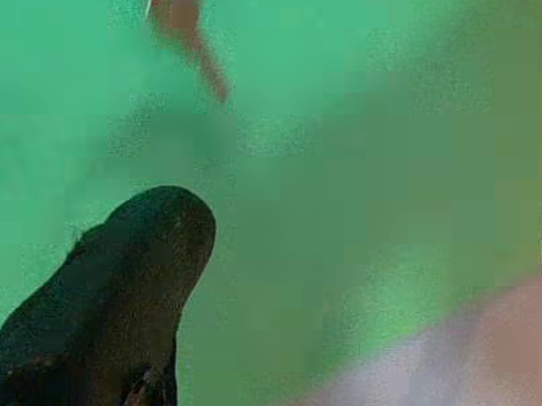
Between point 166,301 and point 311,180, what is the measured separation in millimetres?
188

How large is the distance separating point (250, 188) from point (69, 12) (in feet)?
0.35

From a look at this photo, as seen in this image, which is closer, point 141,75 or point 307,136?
point 141,75

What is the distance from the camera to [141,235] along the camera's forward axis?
0.266 ft

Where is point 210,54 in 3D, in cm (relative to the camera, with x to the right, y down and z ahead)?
(-2.4, -5.9, 21.7)

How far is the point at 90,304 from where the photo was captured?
0.219 ft

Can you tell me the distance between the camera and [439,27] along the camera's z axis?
24.8 cm

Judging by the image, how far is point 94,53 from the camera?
0.661 feet

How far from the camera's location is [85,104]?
210mm

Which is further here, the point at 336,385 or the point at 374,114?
the point at 336,385

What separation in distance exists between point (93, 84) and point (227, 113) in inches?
2.13

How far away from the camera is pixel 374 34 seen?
0.784 feet

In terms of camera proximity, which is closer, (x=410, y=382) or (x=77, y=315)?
(x=77, y=315)

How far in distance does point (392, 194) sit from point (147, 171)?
0.430 feet

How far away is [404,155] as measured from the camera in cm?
28.1

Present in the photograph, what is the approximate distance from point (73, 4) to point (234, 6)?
2.25 inches

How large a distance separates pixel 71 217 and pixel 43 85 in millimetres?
57

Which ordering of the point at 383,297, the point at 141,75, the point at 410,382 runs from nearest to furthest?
the point at 141,75 → the point at 383,297 → the point at 410,382

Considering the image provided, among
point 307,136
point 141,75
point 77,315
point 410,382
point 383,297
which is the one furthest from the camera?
point 410,382

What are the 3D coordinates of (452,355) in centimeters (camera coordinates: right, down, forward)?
(13.9, 11.7, 41.2)

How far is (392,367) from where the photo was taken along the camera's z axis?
387 millimetres

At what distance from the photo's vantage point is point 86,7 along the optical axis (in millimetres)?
193

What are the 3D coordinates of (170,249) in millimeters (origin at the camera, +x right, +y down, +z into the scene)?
(-15, 7, 87)
